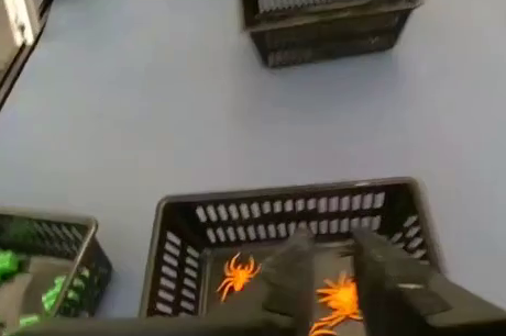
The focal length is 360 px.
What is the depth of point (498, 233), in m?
0.244
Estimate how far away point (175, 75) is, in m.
0.352
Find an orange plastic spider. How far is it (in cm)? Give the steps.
Pixel: (239, 272)
Edges: (218, 291), (252, 257)
Size in pixels = √((252 − 218)² + (291 − 257)²) = 48 px
True size ≈ 3.1 cm
Depth = focal length × true size / size in pixels = 360 × 3.1 / 48 = 23.2 cm
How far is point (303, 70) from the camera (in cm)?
34.0
